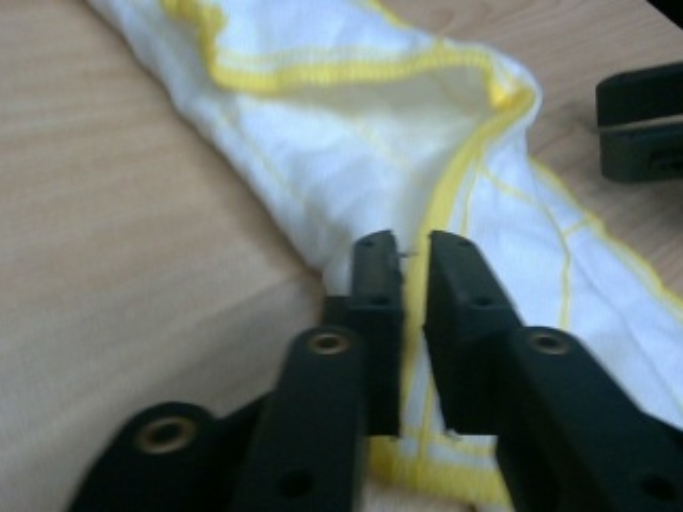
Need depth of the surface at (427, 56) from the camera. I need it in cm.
15.9

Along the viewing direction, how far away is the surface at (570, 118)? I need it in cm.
23.0

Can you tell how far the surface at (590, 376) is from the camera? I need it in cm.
6.1

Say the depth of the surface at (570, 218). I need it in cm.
17.5

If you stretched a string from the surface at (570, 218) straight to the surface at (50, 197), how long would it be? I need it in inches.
6.9

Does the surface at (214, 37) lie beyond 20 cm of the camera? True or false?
false

